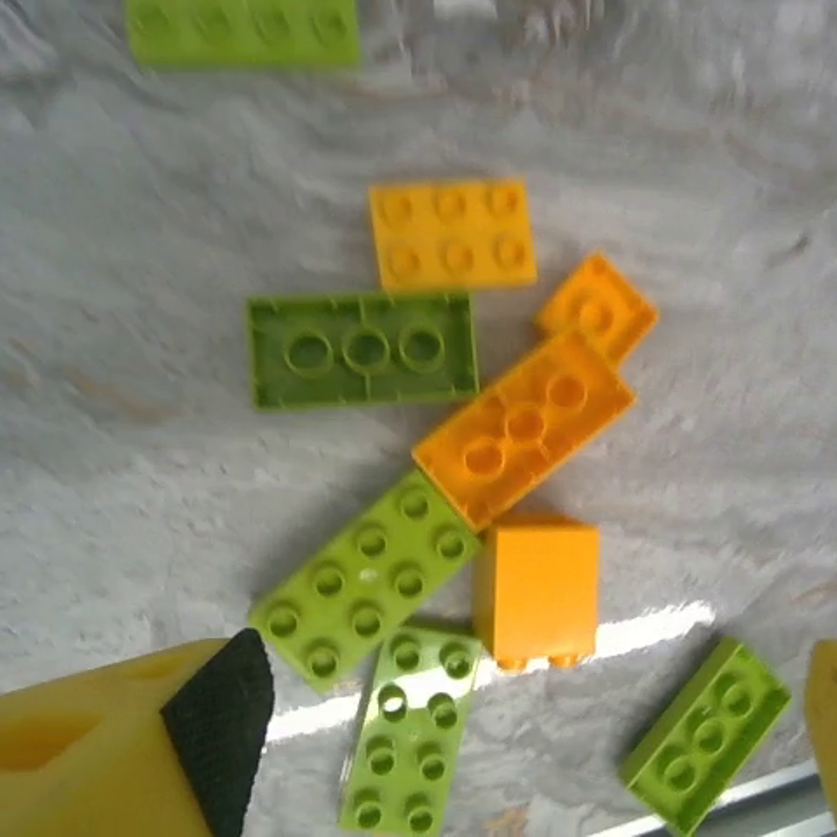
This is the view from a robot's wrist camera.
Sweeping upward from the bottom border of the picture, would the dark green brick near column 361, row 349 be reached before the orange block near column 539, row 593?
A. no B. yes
A.
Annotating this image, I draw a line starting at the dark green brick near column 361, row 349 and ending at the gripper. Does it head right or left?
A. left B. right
B.
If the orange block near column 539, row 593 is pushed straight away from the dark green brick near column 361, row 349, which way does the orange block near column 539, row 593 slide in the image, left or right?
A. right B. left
A.
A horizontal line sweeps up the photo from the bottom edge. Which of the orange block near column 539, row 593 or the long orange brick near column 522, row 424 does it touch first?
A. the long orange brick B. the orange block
B.
